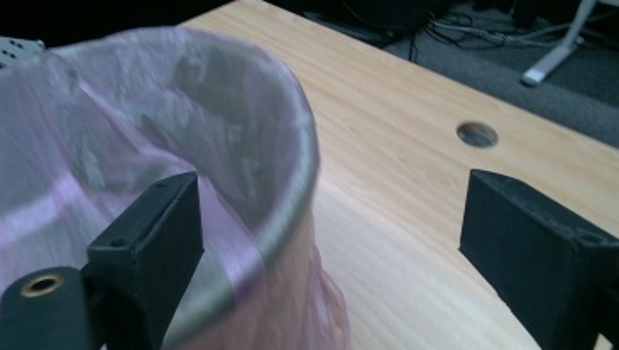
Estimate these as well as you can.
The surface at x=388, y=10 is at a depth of 67 inches.
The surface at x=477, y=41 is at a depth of 73 inches.
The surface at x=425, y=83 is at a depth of 21 inches.
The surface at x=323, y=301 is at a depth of 13 inches.
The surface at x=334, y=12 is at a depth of 70 inches.
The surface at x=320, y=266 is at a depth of 13 inches.
